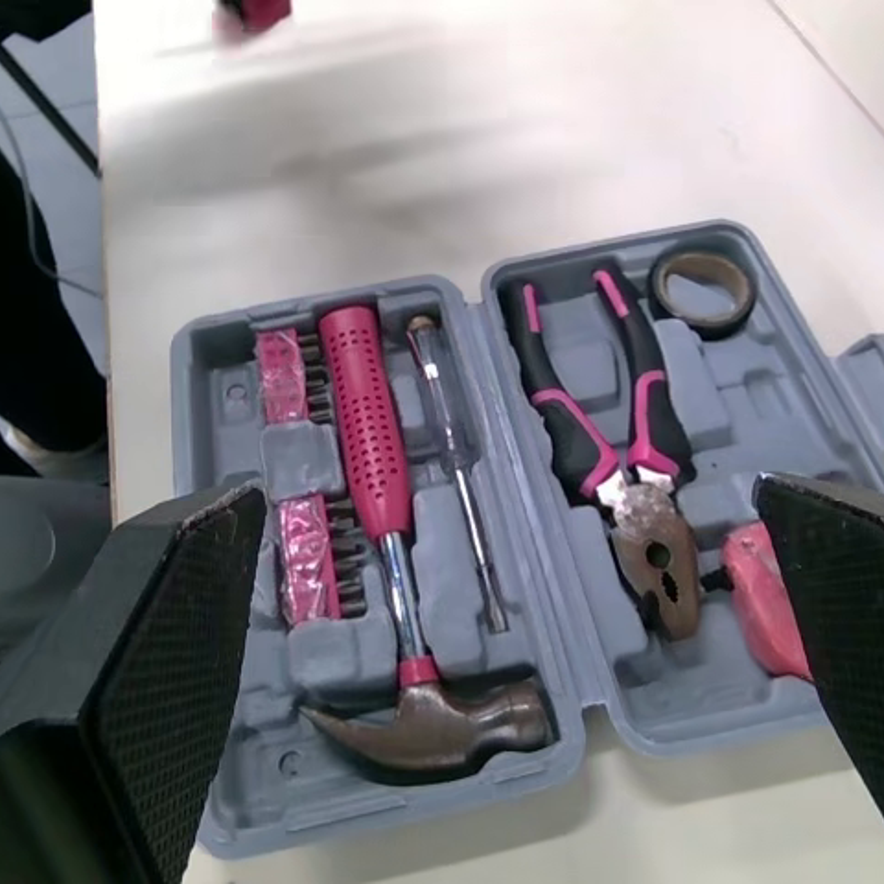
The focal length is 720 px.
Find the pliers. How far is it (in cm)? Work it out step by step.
Pixel: (654, 542)
Endpoints: (554, 471), (683, 433)
Size in the image = √((683 - 554)² + (471 - 433)²) = 134 px
Physical size ≈ 4.9 cm
Distance = focal length · physical size / size in the image = 720 · 4.9 / 134 = 26.3 cm
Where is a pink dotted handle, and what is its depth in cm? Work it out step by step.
Pixel: (350, 341)
Endpoints: (337, 428), (395, 417)
Size in the image = √((395 - 337)² + (428 - 417)²) = 59 px
Physical size ≈ 2.2 cm
Distance = focal length · physical size / size in the image = 720 · 2.2 / 59 = 26.8 cm
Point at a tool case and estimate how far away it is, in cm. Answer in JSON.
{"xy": [765, 404], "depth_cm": 27.1}
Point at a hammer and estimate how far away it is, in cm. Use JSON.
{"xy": [441, 735], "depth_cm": 21.7}
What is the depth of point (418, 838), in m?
0.209
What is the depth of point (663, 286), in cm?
29.8
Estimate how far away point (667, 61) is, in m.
0.388
